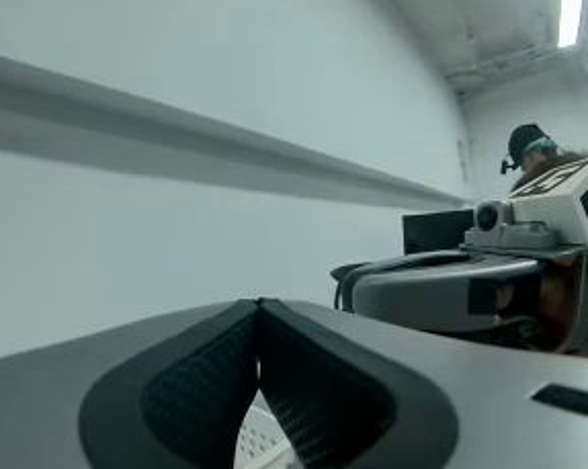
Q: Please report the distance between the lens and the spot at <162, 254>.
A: 82.1 cm from the camera.
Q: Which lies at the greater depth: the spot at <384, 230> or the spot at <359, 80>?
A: The spot at <384, 230> lies farther out.
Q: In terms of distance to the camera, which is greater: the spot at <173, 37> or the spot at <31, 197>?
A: The spot at <173, 37> is the more distant one.
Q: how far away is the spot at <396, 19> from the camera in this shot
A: The camera is 221.2 cm from the spot at <396, 19>.
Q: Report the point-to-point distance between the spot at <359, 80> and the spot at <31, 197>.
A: It's about 151.0 cm.
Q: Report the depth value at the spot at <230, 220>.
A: Estimated at 100.2 cm.
